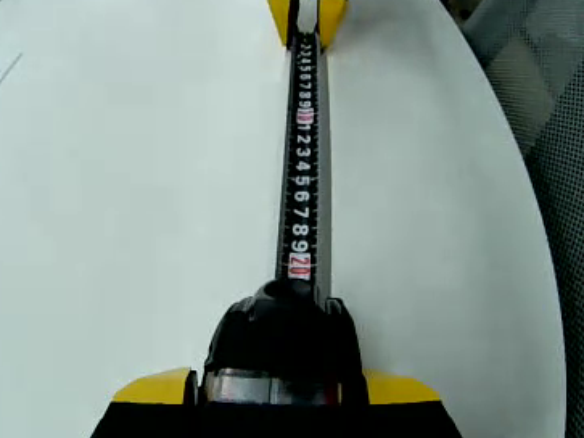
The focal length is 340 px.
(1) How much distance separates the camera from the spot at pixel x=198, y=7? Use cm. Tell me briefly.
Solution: The camera is 32.9 cm from the spot at pixel x=198, y=7.
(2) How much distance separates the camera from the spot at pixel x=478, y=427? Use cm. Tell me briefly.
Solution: The camera is 13.0 cm from the spot at pixel x=478, y=427.
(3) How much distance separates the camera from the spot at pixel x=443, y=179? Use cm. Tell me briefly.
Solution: The camera is 19.7 cm from the spot at pixel x=443, y=179.
